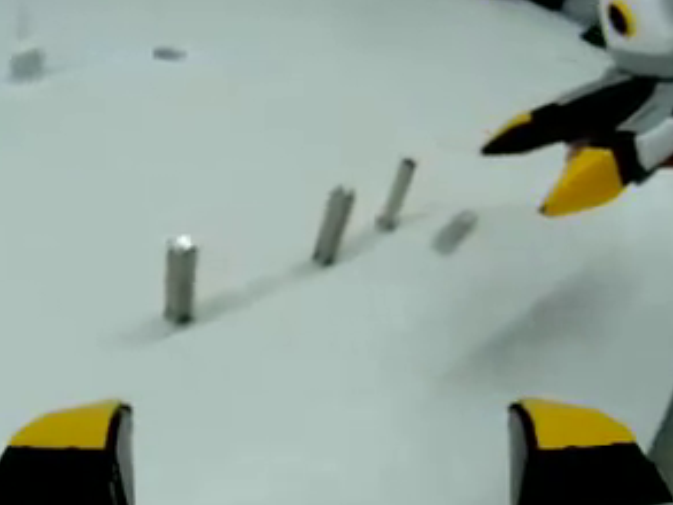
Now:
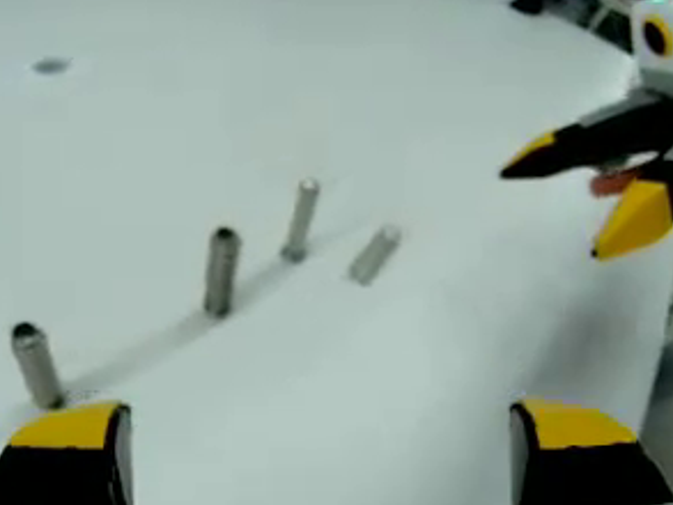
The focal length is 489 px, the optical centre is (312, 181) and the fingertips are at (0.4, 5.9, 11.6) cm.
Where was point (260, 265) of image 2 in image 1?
[361, 227]
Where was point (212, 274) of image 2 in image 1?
[324, 227]
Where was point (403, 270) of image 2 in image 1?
[476, 250]
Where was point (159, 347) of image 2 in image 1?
[278, 282]
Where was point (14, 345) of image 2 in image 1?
[169, 257]
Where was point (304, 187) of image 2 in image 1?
[408, 159]
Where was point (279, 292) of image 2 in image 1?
[375, 253]
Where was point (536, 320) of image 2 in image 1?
[587, 301]
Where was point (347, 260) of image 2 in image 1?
[431, 234]
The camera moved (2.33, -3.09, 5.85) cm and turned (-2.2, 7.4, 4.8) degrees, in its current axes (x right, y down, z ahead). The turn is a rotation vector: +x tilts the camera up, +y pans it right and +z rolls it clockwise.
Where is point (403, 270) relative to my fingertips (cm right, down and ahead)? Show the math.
Match in image 1: (476, 250)
Lens distortion: small
Without the rotation = (476, 250) rotated by (2.2, -7.4, -4.8) degrees = (412, 218)
Disparity in y = 218 − 270 = -52 px
Pixels from centre = 218 − 181 = 37 px
Depth = (focal length × move down − pixels from centre × move ahead) ÷ disparity = (489 × (-3.09) − 37 × 5.85) ÷ (-52) = (-1511.01 − 216.45) ÷ (-52) = -1727.46 ÷ (-52) = 33.2 cm
Right of the camera ≈ 6.3 cm
Down from the camera ≈ 6.2 cm
From the fingertips = (right, down, depth) − fingertips = (6.3, 6.2, 33.2) − (0.4, 5.9, 11.6) = (5.9, 0.3, 21.6) cm
Is that point where the fingertips would close? no
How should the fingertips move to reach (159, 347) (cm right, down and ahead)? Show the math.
Match in image 1: (278, 282)
Lens distortion: too large to triangulate
Depth ≈ 23.6 cm
Right of the camera ≈ -8.0 cm
Down from the camera ≈ 8.7 cm
From the fingertips = (right, down, depth) − fingertips = (-8.0, 8.7, 23.6) − (0.4, 5.9, 11.6) = (-8.4, 2.8, 12.0) cm
Is that point where the fingertips would close? no
